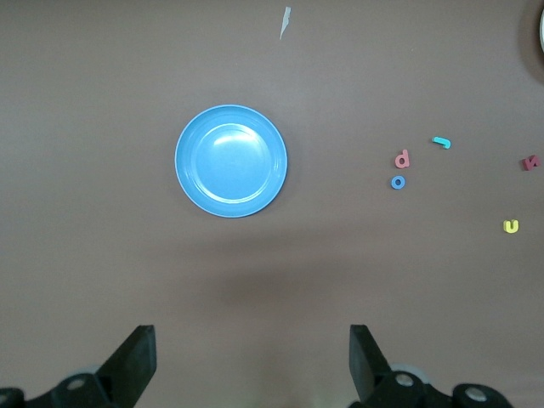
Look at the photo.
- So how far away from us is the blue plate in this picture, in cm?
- 59.9cm.
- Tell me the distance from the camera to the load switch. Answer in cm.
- I don't see the load switch anywhere in the frame.
